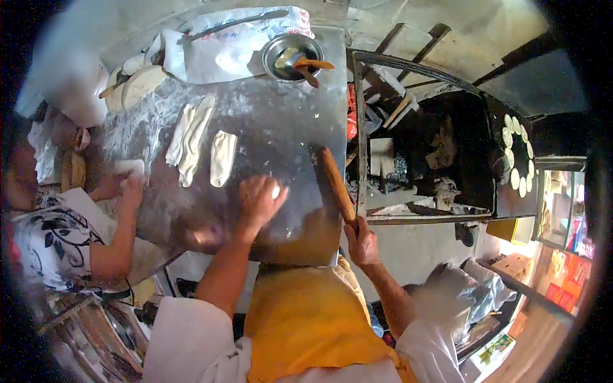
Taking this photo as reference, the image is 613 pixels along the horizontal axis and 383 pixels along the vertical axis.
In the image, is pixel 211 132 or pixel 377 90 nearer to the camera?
pixel 211 132

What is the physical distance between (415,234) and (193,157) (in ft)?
4.761

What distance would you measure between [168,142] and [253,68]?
0.368 m

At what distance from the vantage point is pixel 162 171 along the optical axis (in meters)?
0.529

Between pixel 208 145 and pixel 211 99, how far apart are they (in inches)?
5.70

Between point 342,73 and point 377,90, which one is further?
point 377,90

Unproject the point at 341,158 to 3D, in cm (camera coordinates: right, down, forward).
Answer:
(10.9, -9.8, 52.0)

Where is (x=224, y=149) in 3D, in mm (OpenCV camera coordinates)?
(-213, -123, 503)

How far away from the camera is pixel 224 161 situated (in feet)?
1.659

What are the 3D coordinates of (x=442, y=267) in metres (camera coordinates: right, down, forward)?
(1.121, 0.581, 1.179)

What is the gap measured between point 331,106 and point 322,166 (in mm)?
178

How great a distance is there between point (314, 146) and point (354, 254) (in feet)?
0.984

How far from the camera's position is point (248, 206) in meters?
0.465

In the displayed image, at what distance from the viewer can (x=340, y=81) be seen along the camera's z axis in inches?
20.22

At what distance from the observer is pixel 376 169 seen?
1.095m

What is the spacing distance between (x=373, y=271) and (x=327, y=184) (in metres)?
0.253

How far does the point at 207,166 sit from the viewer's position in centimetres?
52.2

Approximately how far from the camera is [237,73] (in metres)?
0.498

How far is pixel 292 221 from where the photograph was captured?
53.5 centimetres

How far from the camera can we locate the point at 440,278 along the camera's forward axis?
1.163m
